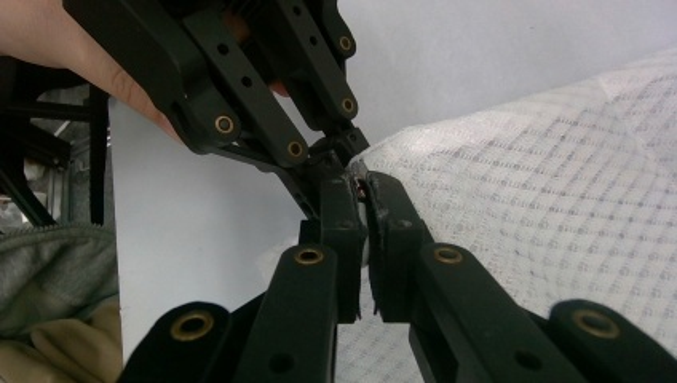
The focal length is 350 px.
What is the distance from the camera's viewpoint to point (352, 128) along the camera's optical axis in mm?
125

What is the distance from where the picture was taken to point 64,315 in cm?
31.0

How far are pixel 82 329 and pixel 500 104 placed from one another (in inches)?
12.90

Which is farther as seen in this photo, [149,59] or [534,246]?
[534,246]

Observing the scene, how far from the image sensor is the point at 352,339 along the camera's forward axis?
5.68 inches

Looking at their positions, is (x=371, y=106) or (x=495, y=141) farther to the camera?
(x=371, y=106)

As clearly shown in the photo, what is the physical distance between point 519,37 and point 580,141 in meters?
0.067

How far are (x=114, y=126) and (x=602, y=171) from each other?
0.274m

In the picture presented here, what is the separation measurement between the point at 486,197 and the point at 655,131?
0.234ft

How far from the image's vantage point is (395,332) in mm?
141

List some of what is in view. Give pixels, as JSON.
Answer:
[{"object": "mesh", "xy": [542, 208]}]

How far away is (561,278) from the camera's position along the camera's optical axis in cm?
13.1

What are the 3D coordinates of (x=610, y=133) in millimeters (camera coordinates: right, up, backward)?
(116, 25, -146)

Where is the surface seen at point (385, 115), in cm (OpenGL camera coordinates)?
(2.5, 3.9, -18.1)

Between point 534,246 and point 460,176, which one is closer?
point 534,246

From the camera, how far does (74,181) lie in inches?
43.02

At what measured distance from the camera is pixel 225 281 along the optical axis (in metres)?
0.168

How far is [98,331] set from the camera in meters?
0.263
